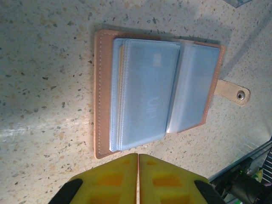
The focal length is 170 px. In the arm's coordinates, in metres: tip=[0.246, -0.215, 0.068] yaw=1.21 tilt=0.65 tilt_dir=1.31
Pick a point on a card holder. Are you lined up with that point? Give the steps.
Card holder: pixel (157, 93)
Going straight down, the gripper lands at: (99, 123)
Offset right in the picture ≈ 0.054 m
Offset up in the picture ≈ 0.015 m
Picture right, in the arm's axes = (cos(yaw), sin(yaw)) = (cos(1.21), sin(1.21)) = (0.353, 0.936)
Picture up, in the arm's axes = (-sin(yaw), cos(yaw)) = (-0.936, 0.353)
Move = offset right * picture right + offset up * picture up = 0.054 * (0.353, 0.936) + 0.015 * (-0.936, 0.353) = (0.005, 0.056) m
New position = tip + move = (0.246, -0.215) + (0.005, 0.056) = (0.251, -0.159) m
Length of the move = sqrt(0.005^2 + 0.056^2) = 0.056 m
Lined up (within 0.02 m)? 0.056 >= 0.02, so no
